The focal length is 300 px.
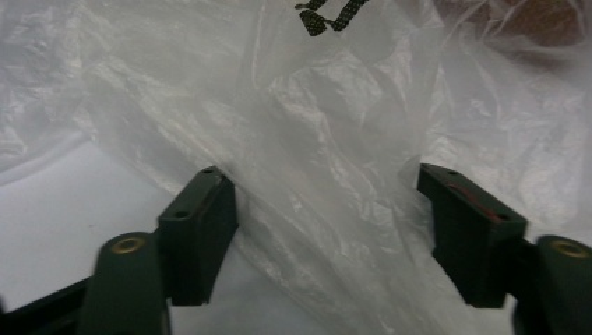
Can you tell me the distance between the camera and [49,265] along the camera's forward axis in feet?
0.331

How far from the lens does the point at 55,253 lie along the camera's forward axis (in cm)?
10.2

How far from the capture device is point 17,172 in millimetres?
110

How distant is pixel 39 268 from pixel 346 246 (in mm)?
102

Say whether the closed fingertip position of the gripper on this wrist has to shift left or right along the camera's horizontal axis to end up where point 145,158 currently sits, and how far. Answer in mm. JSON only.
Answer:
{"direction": "left", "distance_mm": 58}

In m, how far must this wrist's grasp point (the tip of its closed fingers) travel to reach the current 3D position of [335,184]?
0.017

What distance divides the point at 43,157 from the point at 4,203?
20 mm

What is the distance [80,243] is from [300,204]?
7.8 centimetres

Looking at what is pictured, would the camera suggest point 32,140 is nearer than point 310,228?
No

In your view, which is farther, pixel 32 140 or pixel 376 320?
pixel 32 140

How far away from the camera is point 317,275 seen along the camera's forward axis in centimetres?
8.6

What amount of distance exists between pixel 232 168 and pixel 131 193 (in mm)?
42

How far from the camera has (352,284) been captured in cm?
8.4

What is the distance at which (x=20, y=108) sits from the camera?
0.111m

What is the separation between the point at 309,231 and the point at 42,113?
3.96 inches

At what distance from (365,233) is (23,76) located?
13.1 centimetres

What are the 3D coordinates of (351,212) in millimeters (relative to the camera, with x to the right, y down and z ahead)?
(17, 14, 93)

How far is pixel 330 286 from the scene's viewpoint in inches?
3.34

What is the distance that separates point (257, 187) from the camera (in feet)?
0.309

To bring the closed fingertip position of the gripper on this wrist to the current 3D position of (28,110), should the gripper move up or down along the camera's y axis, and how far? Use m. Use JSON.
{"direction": "up", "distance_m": 0.028}

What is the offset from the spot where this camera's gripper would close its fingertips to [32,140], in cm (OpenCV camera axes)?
(-11.0, -1.8, 0.1)

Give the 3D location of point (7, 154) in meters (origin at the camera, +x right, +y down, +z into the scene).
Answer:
(-0.108, -0.005, 0.112)

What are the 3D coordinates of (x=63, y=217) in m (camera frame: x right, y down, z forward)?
(-0.082, 0.017, 0.106)

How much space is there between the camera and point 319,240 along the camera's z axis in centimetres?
8.8
